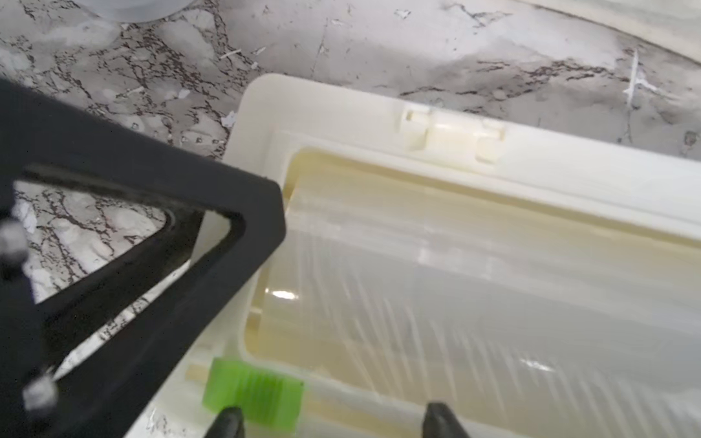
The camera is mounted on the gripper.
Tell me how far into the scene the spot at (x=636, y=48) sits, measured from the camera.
21.3 cm
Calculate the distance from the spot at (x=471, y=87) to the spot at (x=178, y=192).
16.4 cm
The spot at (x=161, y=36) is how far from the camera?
21.5 cm
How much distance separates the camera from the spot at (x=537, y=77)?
21.0 cm
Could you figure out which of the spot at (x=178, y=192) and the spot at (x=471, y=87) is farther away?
The spot at (x=471, y=87)
